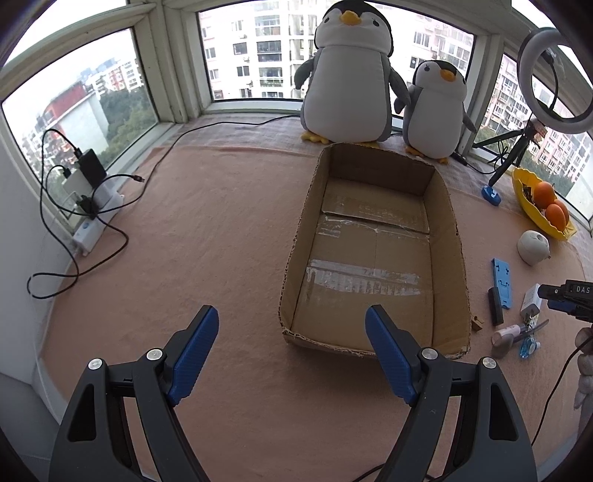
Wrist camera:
Estimate how far the surface at (120, 129) lies from the open cardboard box at (374, 245) in the physical scene. Reply in plain English.
The estimated distance from the surface at (120, 129) to the open cardboard box at (374, 245) is 22.5 inches.
depth from camera for the open cardboard box at (374, 245)
Reply in plain English.
The estimated depth of the open cardboard box at (374, 245) from the camera is 10.4 inches.
From where this photo was taken, how far away is the surface at (369, 421)? Reply in plain English.
The distance from the camera to the surface at (369, 421) is 6.3 inches.
